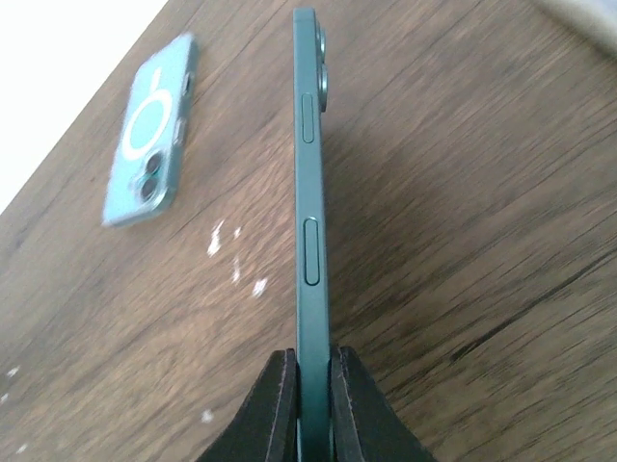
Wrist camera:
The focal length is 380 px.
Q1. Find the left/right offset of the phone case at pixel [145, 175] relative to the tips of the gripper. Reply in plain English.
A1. Centering the tool tip on the phone case at pixel [145, 175] calls for a sideways translation of 11.4 centimetres to the left.

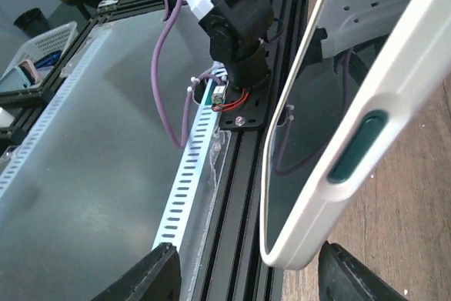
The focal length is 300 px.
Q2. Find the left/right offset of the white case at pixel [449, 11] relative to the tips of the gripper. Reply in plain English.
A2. Centering the tool tip on the white case at pixel [449, 11] calls for a sideways translation of 2.9 centimetres to the right.

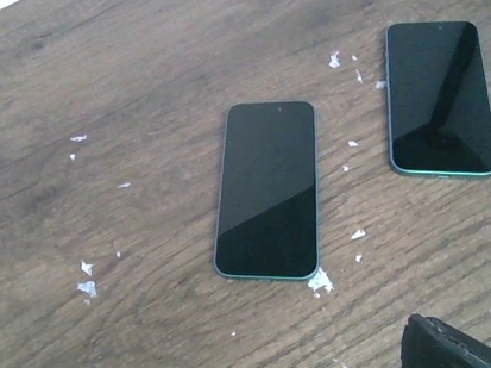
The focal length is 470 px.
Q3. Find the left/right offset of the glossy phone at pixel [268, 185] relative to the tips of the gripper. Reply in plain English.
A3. Centering the tool tip on the glossy phone at pixel [268, 185] calls for a sideways translation of 5.5 centimetres to the right.

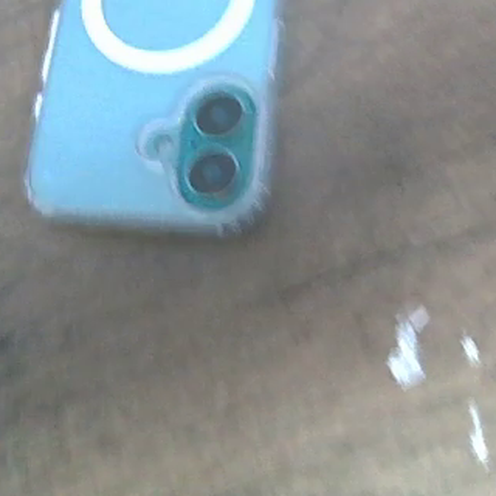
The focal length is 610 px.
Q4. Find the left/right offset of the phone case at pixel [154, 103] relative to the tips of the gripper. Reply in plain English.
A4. Centering the tool tip on the phone case at pixel [154, 103] calls for a sideways translation of 3.2 centimetres to the left.

